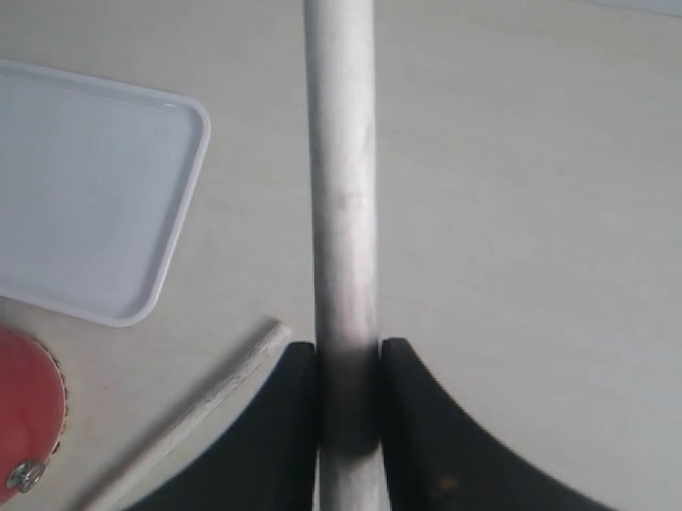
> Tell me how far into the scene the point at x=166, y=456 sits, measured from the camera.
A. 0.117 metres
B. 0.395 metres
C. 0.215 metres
B.
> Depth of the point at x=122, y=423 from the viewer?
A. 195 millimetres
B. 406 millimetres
B.
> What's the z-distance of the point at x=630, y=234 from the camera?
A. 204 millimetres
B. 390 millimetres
B.
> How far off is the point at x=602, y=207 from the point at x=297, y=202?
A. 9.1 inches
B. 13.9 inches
A.
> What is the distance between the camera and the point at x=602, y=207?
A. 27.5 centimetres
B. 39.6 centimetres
B.
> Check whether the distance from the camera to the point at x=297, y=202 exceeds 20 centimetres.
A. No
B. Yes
B.
